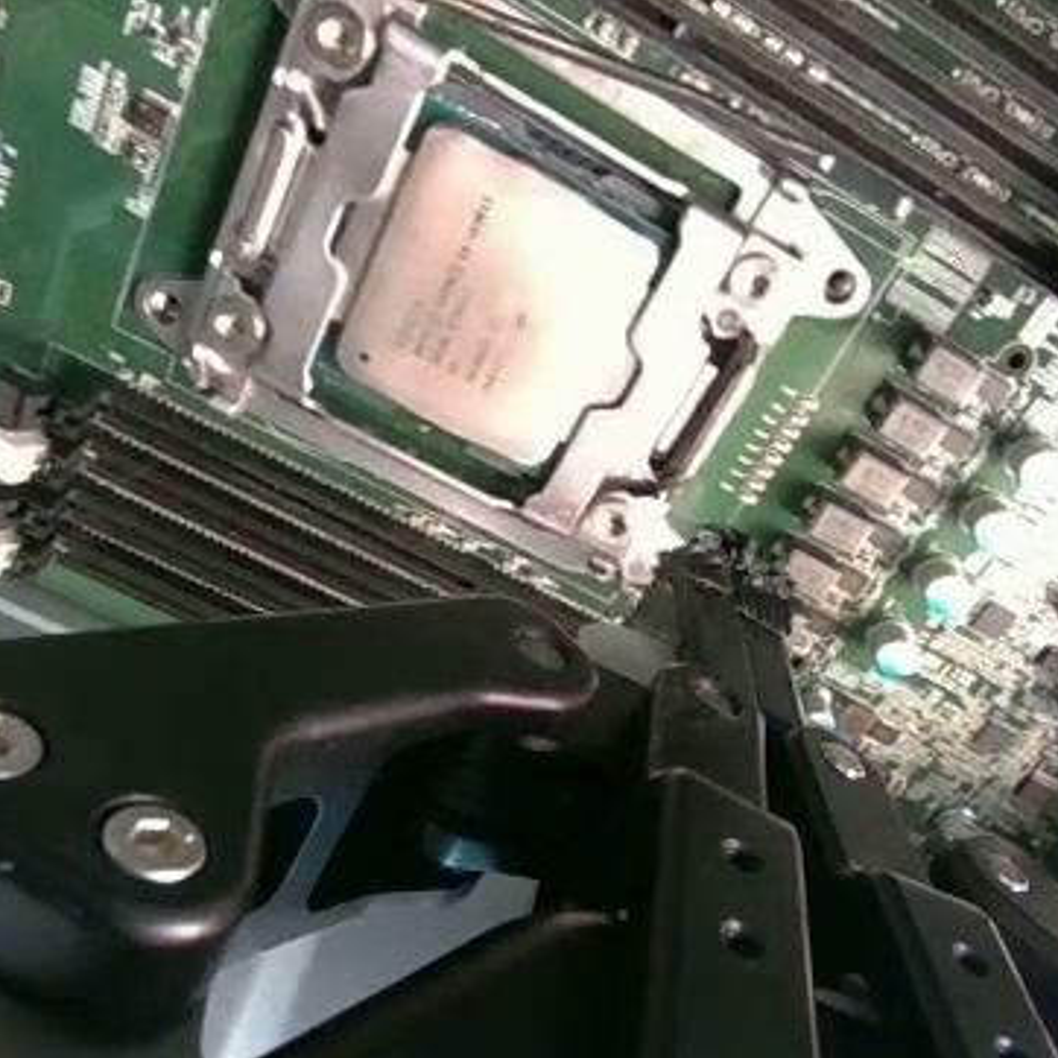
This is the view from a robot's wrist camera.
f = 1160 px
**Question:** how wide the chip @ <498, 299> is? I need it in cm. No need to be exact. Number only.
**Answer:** 4

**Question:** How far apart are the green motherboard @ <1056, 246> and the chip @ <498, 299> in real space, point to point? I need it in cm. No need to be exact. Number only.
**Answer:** 9

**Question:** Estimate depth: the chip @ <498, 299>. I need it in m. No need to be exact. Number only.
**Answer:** 0.18

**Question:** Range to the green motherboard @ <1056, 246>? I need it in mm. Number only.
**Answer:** 175

